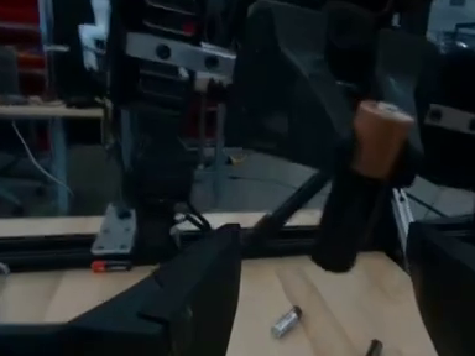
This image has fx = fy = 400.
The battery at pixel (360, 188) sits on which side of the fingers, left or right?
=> right
